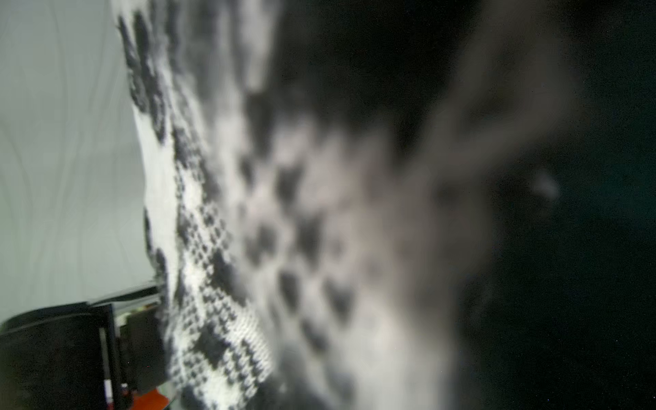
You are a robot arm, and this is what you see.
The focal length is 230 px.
Question: I want to know how far the black machine housing at pixel (57, 354) is from the camera. Answer in cm. Digits only.
Answer: 13.3

Question: How far away does the surface at (191, 327) sit from the point where this was shot, in cm? Digits only.
Answer: 9.8

Question: Check whether the surface at (175, 351) lies at a greater depth than the surface at (228, 379). (yes/no)
Answer: Yes.

Question: Along the viewing direction, how far away is the surface at (235, 360), in cm? Digits only.
Answer: 8.8

Question: Does the surface at (491, 363) appear closer to the camera than the surface at (56, 379) in this picture? (yes/no)
Answer: Yes.

Question: At what distance from the camera does the surface at (131, 379) appear, in cm? Digits only.
Answer: 16.7

